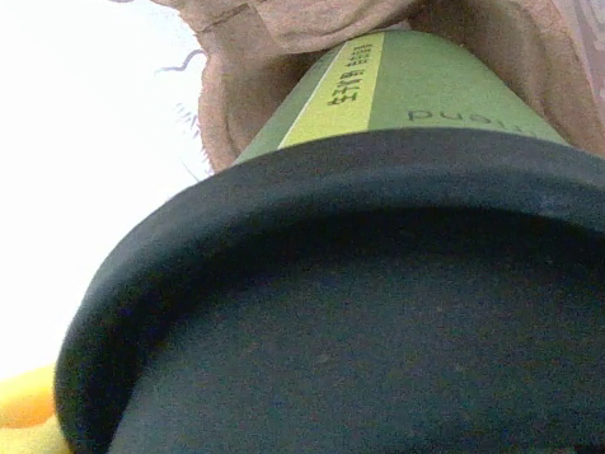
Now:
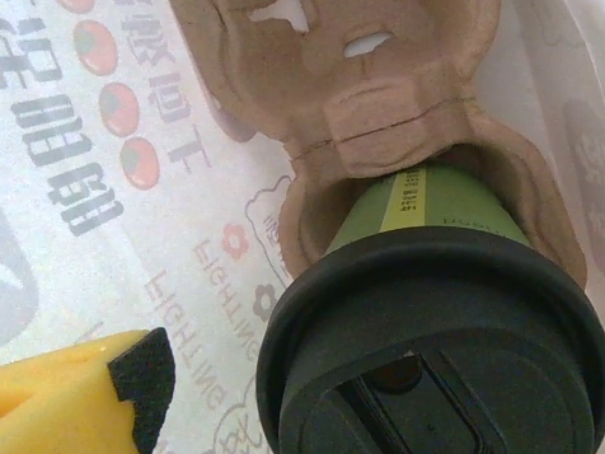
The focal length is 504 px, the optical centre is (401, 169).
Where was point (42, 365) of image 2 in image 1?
on the gripper
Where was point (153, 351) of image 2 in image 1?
on the gripper
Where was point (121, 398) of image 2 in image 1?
on the gripper
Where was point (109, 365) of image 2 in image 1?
on the gripper
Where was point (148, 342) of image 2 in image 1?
on the gripper
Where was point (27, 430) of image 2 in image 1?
on the gripper
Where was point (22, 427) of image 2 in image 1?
on the gripper
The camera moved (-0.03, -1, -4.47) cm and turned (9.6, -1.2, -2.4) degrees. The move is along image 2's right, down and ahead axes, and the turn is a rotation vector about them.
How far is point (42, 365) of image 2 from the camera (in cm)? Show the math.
Match in image 1: it moves with the camera, so can't triangulate
Depth by eye ≈ 7.5 cm
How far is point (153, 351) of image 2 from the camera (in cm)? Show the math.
Match in image 1: it moves with the camera, so can't triangulate
Depth by eye ≈ 8.8 cm
